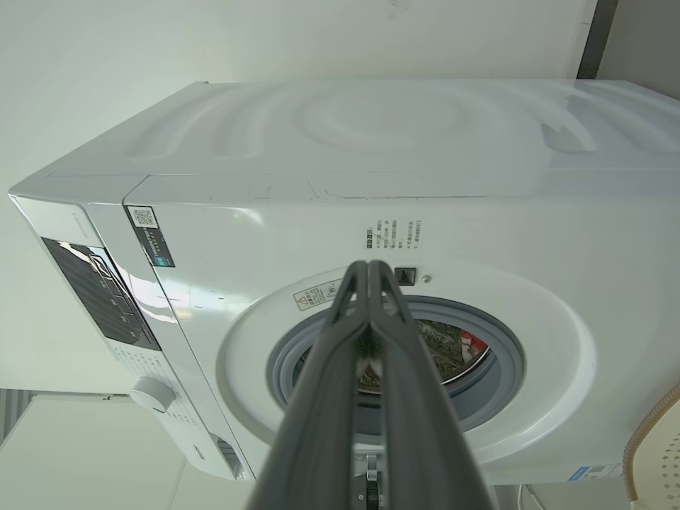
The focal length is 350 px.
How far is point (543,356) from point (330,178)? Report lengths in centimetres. Roughly 35.4 centimetres.
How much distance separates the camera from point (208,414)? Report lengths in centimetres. Roughly 51.6 centimetres.
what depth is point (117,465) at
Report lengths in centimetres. Roughly 128.8 centimetres.
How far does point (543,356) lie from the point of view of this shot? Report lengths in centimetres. Roughly 43.1 centimetres.
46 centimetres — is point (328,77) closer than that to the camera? No.
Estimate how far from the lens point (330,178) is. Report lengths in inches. Roughly 12.6 inches.
